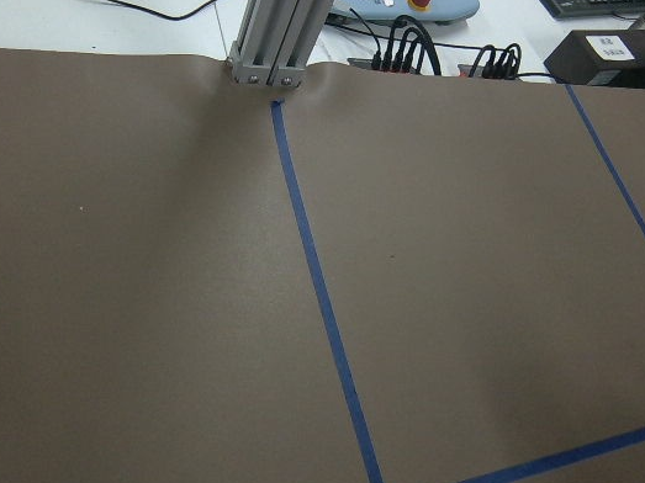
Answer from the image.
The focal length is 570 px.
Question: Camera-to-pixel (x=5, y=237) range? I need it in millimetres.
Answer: 391

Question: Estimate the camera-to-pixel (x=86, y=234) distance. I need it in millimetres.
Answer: 412

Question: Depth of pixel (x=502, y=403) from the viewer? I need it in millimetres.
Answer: 464

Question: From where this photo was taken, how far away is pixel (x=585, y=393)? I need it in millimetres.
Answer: 497

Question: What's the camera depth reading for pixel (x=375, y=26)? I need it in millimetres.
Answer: 796

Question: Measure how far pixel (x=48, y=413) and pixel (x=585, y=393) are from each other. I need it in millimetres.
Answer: 420

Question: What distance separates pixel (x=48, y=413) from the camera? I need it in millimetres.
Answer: 350

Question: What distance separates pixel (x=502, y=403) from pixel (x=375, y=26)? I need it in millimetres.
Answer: 549

